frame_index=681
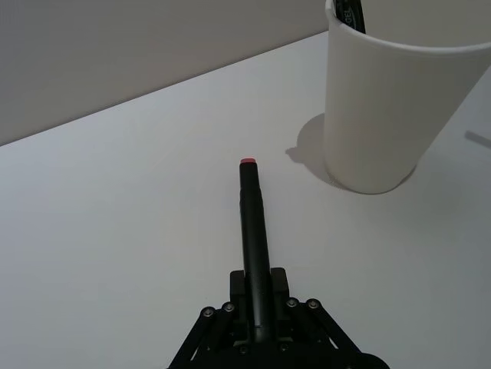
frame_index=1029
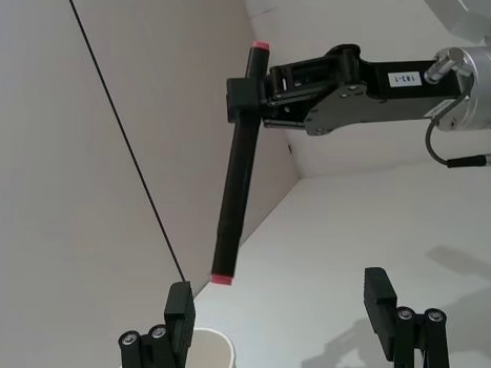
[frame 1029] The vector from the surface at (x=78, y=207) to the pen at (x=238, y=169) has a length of 10 inches.
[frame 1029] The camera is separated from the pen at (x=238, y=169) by 10 inches.
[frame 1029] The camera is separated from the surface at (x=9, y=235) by 15 inches.
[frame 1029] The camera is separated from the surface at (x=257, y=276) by 22 inches.
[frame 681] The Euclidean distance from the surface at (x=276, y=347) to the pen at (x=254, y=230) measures 3 inches.
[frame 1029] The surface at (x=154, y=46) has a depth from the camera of 22 inches.
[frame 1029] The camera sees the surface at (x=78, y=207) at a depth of 18 inches.
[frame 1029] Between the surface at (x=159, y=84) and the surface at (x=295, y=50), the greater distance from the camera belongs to the surface at (x=295, y=50).
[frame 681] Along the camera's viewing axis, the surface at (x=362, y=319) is 7 inches out.
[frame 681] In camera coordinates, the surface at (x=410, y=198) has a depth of 8 inches.
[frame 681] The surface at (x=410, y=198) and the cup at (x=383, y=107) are 4 inches apart.
